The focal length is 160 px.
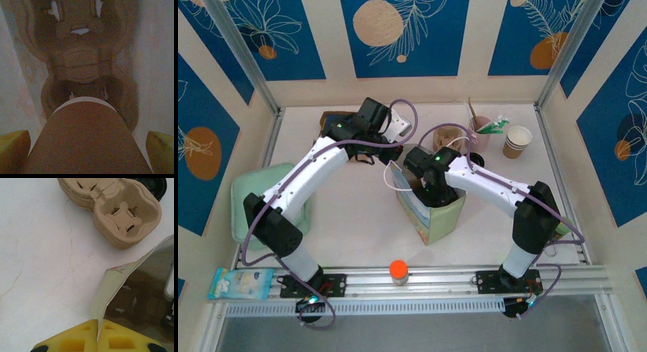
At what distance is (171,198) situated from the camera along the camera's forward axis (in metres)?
0.373

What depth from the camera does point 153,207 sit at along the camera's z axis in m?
0.280

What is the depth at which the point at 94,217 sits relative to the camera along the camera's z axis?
28.2 centimetres

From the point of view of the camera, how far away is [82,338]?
0.071 metres

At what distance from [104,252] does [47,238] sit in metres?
0.128

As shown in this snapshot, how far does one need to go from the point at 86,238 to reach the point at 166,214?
0.643 feet

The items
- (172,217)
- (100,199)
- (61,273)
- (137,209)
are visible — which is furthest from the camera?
(172,217)

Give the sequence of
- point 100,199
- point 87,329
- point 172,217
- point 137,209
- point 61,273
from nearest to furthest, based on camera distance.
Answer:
1. point 87,329
2. point 100,199
3. point 137,209
4. point 61,273
5. point 172,217

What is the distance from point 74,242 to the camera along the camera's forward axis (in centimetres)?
34.9

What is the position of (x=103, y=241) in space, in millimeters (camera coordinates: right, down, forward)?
(35, -52, 350)

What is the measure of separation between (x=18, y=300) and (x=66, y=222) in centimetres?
19.2

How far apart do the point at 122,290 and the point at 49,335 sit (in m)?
0.169

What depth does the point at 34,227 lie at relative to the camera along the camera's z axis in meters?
0.353

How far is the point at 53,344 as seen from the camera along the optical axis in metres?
0.065

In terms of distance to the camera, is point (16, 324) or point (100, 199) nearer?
point (100, 199)

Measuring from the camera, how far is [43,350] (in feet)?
0.198

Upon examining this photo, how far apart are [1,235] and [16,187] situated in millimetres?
116

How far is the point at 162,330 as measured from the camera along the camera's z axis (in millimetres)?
274

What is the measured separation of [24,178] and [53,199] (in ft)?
0.279

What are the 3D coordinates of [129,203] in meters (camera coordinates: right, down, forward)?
(0.083, -0.121, 0.311)

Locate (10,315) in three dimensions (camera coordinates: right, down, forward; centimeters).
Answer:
(-15.0, 10.1, 31.8)

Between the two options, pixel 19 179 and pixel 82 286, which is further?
pixel 19 179

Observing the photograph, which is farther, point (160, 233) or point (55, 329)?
point (160, 233)
